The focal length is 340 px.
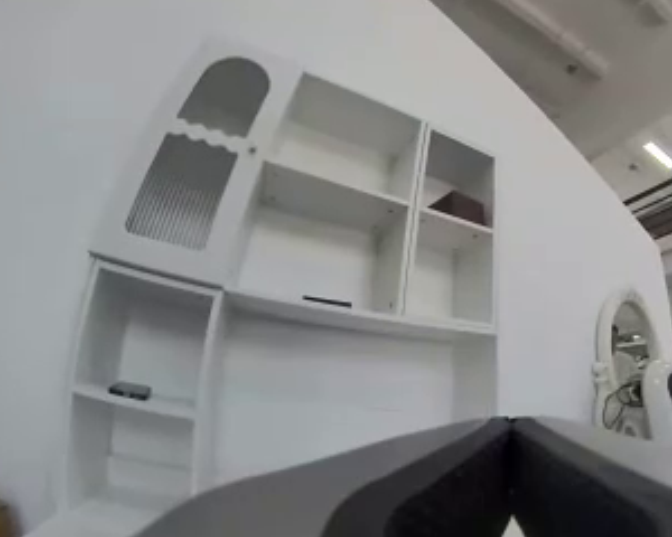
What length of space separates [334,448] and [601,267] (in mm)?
1490

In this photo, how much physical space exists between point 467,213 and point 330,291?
47.4 centimetres

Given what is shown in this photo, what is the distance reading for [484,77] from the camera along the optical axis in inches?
57.85

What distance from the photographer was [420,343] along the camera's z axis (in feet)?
3.511

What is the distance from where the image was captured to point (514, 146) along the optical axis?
4.522 ft

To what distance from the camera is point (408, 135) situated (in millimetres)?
1026

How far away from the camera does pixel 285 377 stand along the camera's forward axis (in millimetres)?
960

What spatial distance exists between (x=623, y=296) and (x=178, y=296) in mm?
1798

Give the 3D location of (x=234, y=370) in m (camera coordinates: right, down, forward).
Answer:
(-0.276, 0.263, 0.934)

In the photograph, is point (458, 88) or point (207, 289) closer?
point (207, 289)

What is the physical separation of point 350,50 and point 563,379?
159.2 centimetres

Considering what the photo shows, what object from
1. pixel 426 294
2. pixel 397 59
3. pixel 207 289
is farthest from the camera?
pixel 397 59

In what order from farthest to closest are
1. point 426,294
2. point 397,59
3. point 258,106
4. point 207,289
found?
point 397,59, point 426,294, point 258,106, point 207,289

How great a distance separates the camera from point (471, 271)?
1000 mm

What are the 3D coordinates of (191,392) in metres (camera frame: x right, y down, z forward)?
(-0.369, 0.298, 0.863)

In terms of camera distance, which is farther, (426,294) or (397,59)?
(397,59)

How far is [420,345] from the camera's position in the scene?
1068 millimetres

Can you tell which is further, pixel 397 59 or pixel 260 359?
pixel 397 59

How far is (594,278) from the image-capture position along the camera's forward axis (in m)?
1.302

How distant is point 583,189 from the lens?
1477 mm

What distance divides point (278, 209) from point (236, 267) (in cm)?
24.1

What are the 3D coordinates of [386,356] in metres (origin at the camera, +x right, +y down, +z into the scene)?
(0.143, 0.273, 1.035)

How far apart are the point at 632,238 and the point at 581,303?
0.870 metres
